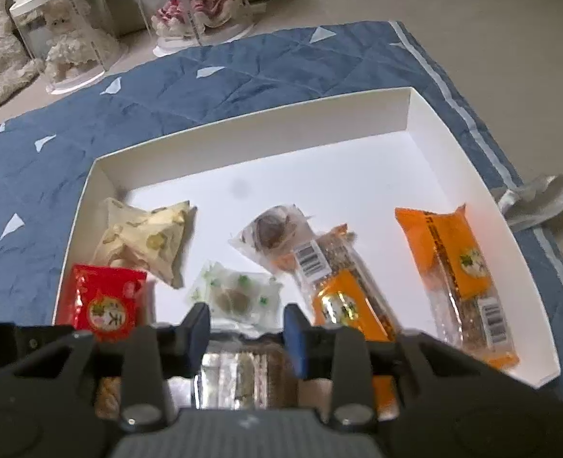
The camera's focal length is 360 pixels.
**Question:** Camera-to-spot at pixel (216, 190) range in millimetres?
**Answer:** 328 millimeters, roughly.

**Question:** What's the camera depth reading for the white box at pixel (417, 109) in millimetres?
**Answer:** 308 millimeters, roughly.

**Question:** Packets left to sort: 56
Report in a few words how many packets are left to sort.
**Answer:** 56 packets

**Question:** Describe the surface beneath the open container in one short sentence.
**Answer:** It rests on a blue quilted cloth with small white triangles on it.

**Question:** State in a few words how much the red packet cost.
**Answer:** Can't tell from the photo.

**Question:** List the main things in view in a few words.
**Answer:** White box, wrapped snacks, blue cloth, black gripper, clear jars.

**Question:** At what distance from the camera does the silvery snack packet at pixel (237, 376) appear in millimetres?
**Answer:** The camera is 194 millimeters from the silvery snack packet at pixel (237, 376).

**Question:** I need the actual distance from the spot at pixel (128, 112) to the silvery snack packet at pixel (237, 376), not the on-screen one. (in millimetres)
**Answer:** Approximately 383 millimeters.

